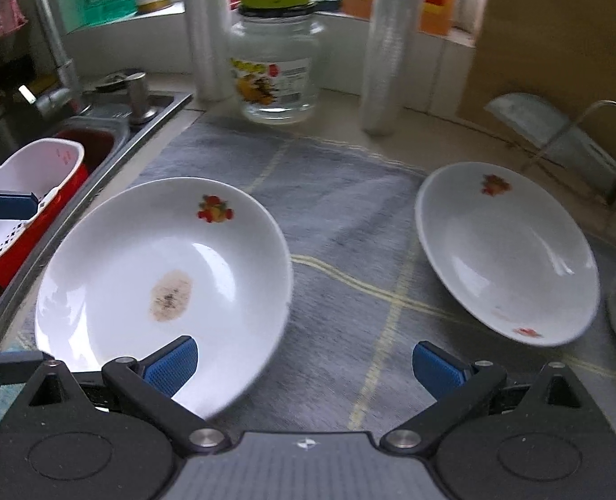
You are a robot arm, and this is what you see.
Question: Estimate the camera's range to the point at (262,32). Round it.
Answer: approx. 28 centimeters

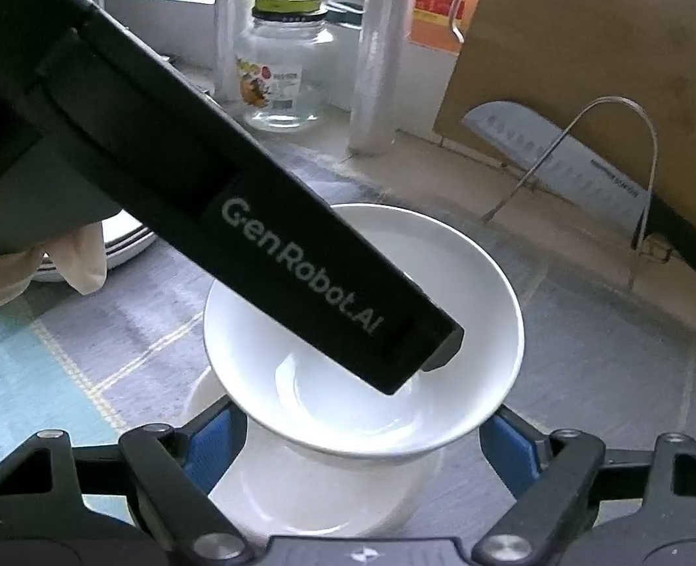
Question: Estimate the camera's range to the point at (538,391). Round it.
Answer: approx. 29 centimeters

